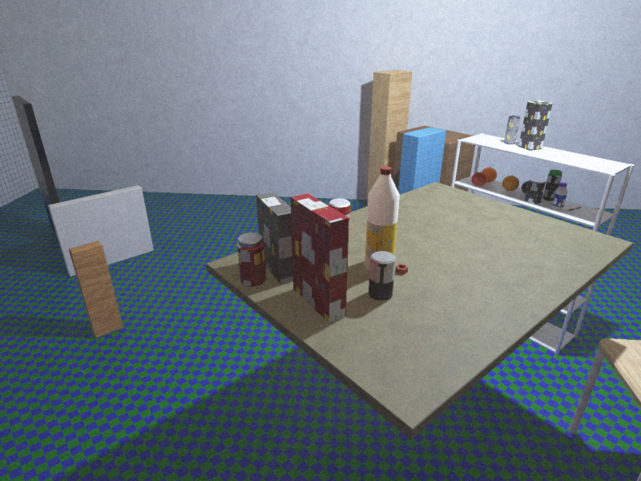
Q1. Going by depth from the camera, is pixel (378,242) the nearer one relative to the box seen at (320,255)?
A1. no

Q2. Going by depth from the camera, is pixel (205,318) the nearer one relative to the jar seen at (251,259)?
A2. no

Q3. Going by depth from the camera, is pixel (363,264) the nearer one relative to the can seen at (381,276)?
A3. no

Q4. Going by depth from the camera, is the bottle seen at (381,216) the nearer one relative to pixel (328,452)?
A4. yes

